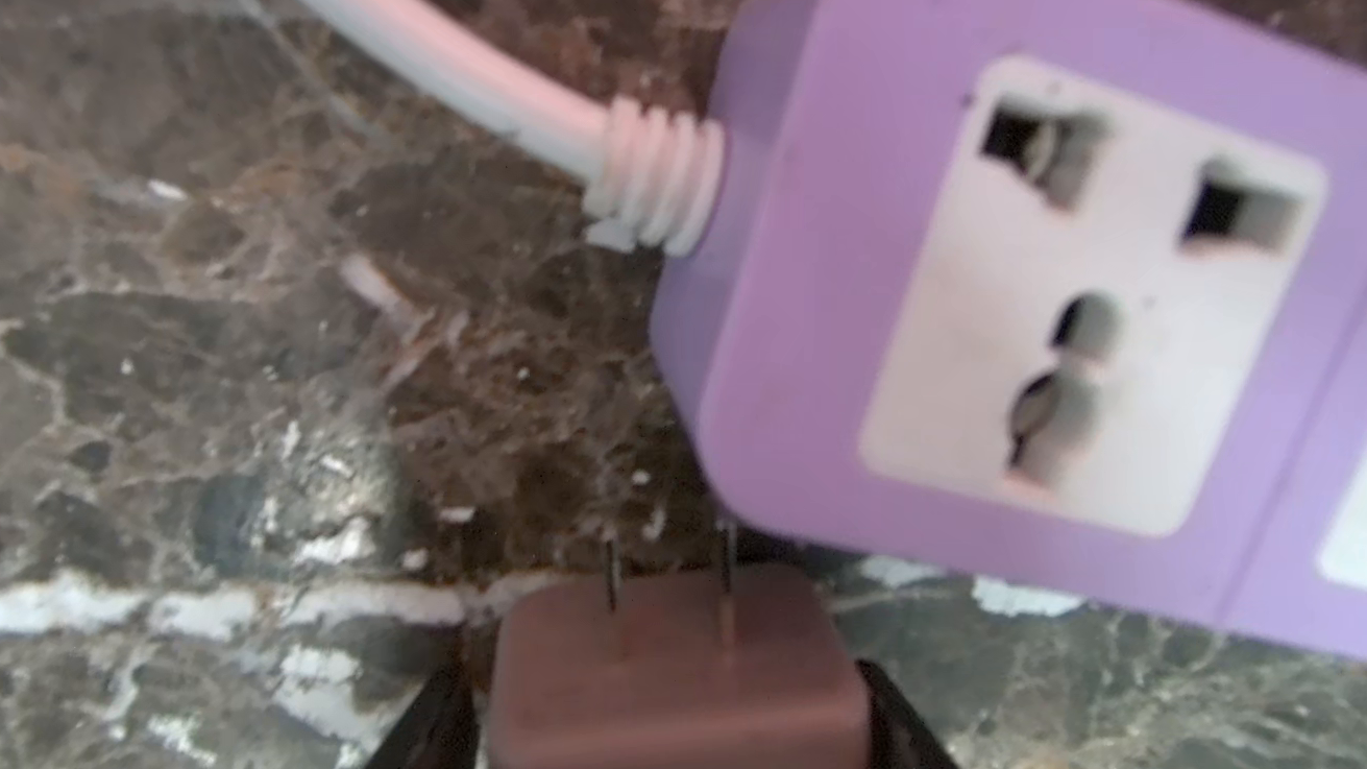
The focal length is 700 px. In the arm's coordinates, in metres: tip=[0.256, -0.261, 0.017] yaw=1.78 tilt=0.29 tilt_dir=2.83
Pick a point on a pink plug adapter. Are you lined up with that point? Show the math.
Pink plug adapter: pixel (1077, 218)
Going straight down, the gripper lands at: (653, 699)
Gap right in the picture ≈ 0.032 m
Gap up in the picture ≈ 0.064 m
Picture right, in the arm's axes = (cos(yaw), sin(yaw)) = (cos(1.78), sin(1.78)) = (-0.208, 0.978)
Picture up, in the arm's axes = (-sin(yaw), cos(yaw)) = (-0.978, -0.208)
Move = gap right * picture right + gap up * picture up = 0.032 * (-0.208, 0.978) + 0.064 * (-0.978, -0.208) = (-0.069, 0.018) m
Goal = tip + move = (0.256, -0.261) + (-0.069, 0.018) = (0.187, -0.243) m
Distance to move = sqrt((-0.069)^2 + 0.018^2) = 0.071 m
Lined up (within 0.02 m)? 0.071 >= 0.02, so no
